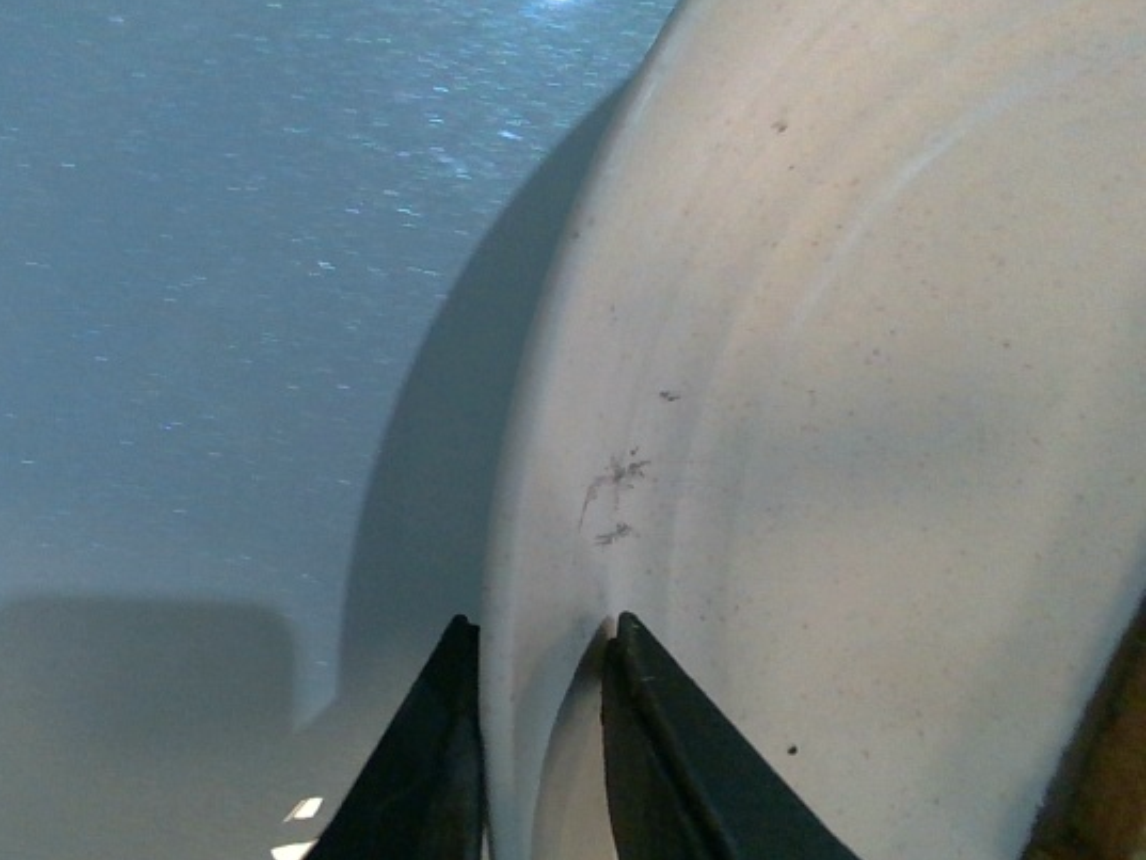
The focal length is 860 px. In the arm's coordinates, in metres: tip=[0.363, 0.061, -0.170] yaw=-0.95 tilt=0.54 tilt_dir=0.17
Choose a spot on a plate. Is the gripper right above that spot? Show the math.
Plate: pixel (848, 412)
Going straight down, the gripper lands at: (537, 643)
Error right in the picture ≈ 0.040 m
Error up in the picture ≈ 0.030 m
Picture right, in the arm's axes = (cos(yaw), sin(yaw)) = (cos(-0.95), sin(-0.95)) = (0.582, -0.813)
Picture up, in the arm's axes = (-sin(yaw), cos(yaw)) = (0.813, 0.582)
Move = error right × picture right + error up × picture up = 0.040 × (0.582, -0.813) + 0.030 × (0.813, 0.582) = (0.048, -0.015) m
Target = tip + move = (0.363, 0.061) + (0.048, -0.015) = (0.411, 0.046) m
Length of the move = √(0.048² + (-0.015)²) = 0.050 m
Lined up (within 0.02 m)? 0.050 ≥ 0.02, so no
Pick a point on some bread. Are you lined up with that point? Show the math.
Bread: pixel (1102, 839)
Going straight down, the gripper lands at: (537, 643)
Error right in the picture ≈ 0.082 m
Error up in the picture ≈ -0.029 m
Picture right, in the arm's axes = (cos(yaw), sin(yaw)) = (cos(-0.95), sin(-0.95)) = (0.582, -0.813)
Picture up, in the arm's axes = (-sin(yaw), cos(yaw)) = (0.813, 0.582)
Move = error right × picture right + error up × picture up = 0.082 × (0.582, -0.813) + (-0.029) × (0.813, 0.582) = (0.024, -0.084) m
Target = tip + move = (0.363, 0.061) + (0.024, -0.084) = (0.387, -0.023) m
Length of the move = √(0.024² + (-0.084)²) = 0.087 m
Lined up (within 0.02 m)? 0.087 ≥ 0.02, so no
